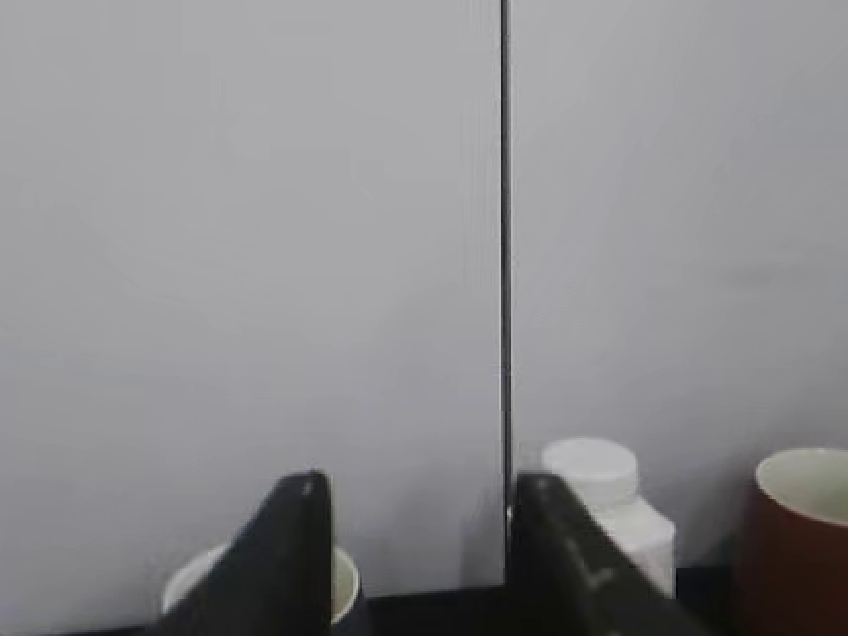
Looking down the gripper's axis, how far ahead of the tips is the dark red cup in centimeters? 25.7 cm
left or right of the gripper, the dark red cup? right
